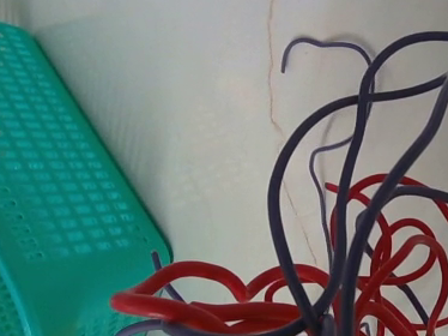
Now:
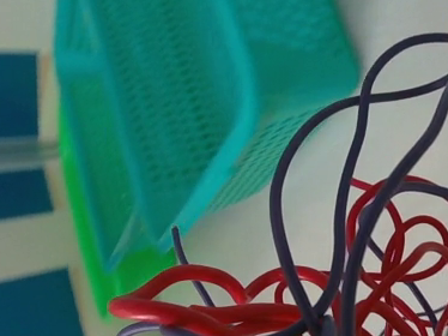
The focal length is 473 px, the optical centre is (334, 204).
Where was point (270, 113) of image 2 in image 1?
[67, 323]
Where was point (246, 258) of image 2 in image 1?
out of view
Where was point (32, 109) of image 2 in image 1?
out of view
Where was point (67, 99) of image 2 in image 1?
out of view
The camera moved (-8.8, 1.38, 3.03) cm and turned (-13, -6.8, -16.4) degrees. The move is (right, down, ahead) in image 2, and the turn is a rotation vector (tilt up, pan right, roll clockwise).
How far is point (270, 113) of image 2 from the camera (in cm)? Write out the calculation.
Same point in image 1: (67, 323)
Lens distortion: small
Corrected for the turn = (67, 323) rotated by (13, 6.8, 16.4) degrees = (133, 145)
Parallax in x = 133 - 270 = -137 px
Pixels from centre = 133 - 334 = -201 px
Depth = (focal length * move right - pixels from centre * move ahead) / parallax = (473 * (-8.8) - (-201) * 3.03) / (-137) = (-4162.4 - (-609.03)) / (-137) = -3553.37 / (-137) = 25.9 cm
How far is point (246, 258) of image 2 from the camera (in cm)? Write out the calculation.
Same point in image 1: out of view, so can't triangulate
Depth ~ 51.7 cm
